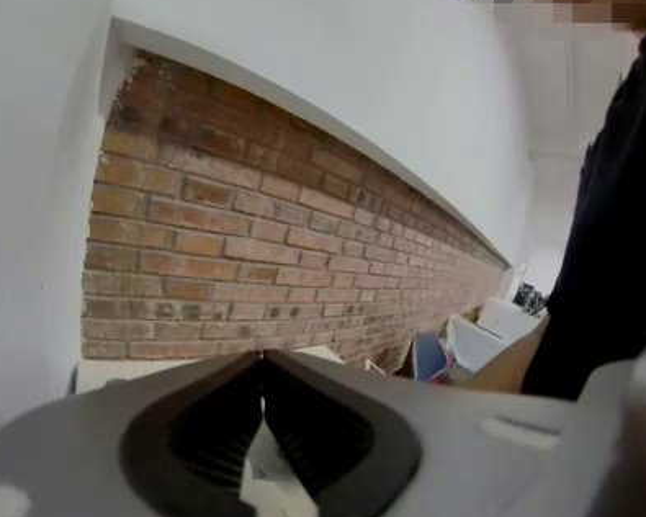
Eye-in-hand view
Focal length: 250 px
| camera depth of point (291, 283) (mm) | 739 |
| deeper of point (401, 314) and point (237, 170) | point (401, 314) |
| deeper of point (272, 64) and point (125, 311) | point (125, 311) |
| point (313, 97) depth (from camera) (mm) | 415 |
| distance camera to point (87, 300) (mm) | 362 |
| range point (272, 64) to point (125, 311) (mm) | 589 |
